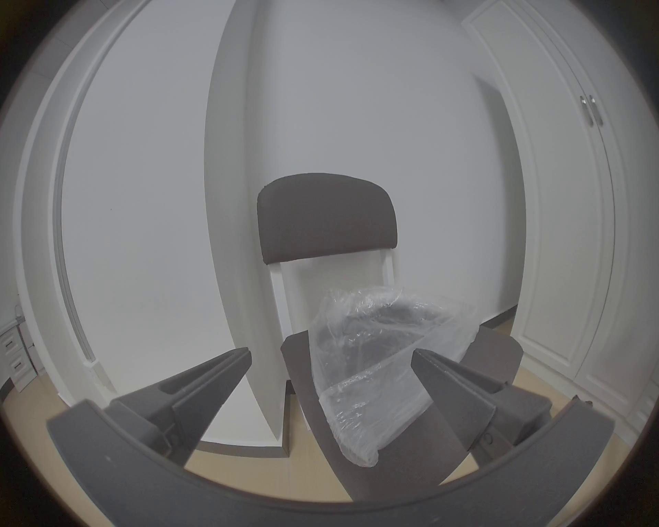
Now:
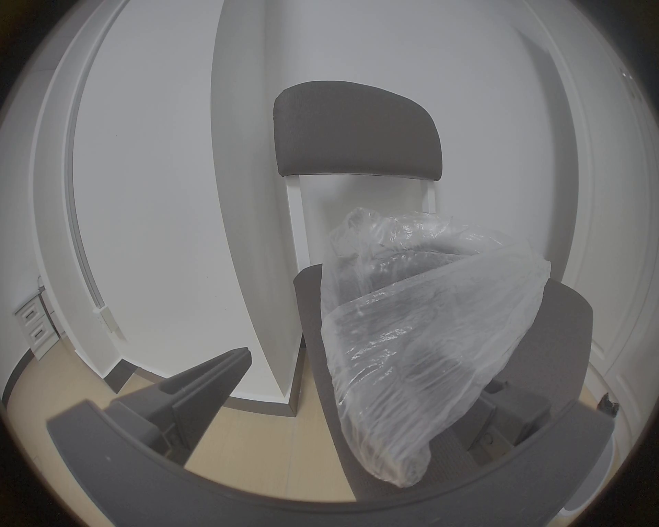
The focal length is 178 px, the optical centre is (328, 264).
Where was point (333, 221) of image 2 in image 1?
[308, 284]
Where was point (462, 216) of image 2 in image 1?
[419, 268]
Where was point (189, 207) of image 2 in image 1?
[193, 296]
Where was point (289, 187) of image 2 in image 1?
[272, 272]
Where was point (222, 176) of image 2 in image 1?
[220, 271]
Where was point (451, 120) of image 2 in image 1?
[407, 187]
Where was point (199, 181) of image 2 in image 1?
[201, 277]
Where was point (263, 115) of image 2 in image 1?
[245, 191]
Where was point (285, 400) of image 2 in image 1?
[279, 443]
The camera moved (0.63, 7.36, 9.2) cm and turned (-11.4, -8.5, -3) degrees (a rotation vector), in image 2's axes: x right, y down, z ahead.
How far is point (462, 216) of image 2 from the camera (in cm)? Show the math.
Match in image 1: (419, 268)
Lens distortion: too large to triangulate
Depth ≈ 49.8 cm
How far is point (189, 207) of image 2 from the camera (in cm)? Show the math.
Match in image 1: (193, 296)
Lens distortion: too large to triangulate
Depth ≈ 22.0 cm
